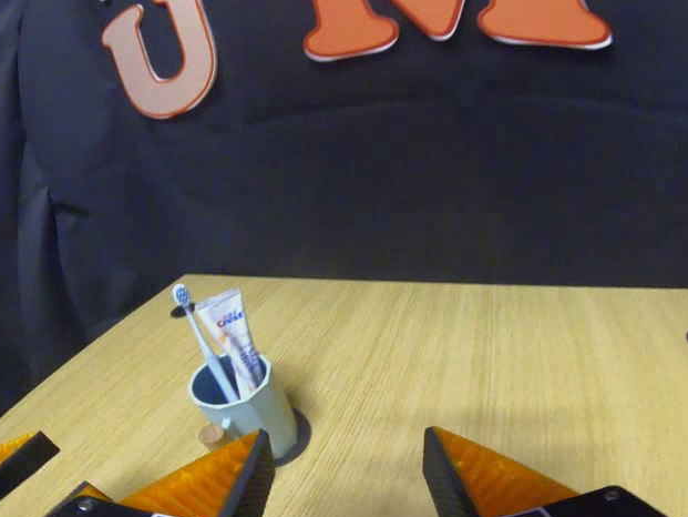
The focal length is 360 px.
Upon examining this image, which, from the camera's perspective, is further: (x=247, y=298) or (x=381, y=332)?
(x=247, y=298)

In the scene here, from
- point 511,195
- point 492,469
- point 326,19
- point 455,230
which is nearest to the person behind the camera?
point 492,469

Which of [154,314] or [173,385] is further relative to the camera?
[154,314]

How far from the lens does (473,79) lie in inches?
12.62

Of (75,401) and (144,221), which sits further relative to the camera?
(144,221)

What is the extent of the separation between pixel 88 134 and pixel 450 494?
2.717 feet

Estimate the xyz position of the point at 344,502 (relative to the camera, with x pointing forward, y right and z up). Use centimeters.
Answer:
(23.6, 0.1, -23.5)

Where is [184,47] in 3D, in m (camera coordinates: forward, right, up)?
(0.385, -0.225, 0.352)

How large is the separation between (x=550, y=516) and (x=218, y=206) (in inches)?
23.60

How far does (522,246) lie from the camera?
428 mm

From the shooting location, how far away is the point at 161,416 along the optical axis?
363 millimetres

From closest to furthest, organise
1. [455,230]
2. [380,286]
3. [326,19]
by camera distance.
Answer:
[326,19] < [455,230] < [380,286]

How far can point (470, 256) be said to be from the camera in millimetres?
473

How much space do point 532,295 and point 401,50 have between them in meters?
0.419

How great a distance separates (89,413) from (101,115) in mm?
593

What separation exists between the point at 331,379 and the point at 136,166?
1.803ft

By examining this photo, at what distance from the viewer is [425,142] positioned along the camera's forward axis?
0.391 metres

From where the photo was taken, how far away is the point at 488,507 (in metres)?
0.073

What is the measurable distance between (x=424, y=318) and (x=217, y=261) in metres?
0.411

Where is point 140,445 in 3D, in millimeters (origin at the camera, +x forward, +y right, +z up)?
(314, -244, -247)

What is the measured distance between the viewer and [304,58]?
0.363m

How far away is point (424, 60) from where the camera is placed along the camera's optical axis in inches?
12.79

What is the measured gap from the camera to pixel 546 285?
45.1 cm
